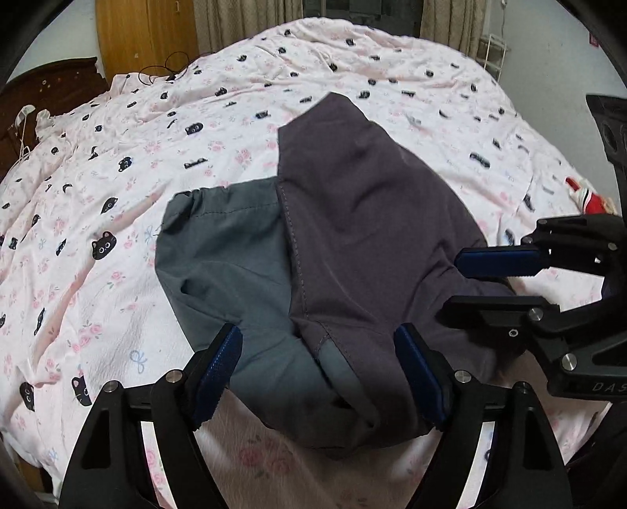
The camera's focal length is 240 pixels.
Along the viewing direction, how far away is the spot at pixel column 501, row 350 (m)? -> 0.098 m
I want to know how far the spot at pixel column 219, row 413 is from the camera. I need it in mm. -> 100 mm
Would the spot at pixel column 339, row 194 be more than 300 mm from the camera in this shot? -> No
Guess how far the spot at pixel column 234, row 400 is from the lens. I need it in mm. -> 105 mm
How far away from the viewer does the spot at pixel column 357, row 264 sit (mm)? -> 110 mm
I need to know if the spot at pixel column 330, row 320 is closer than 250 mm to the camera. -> Yes
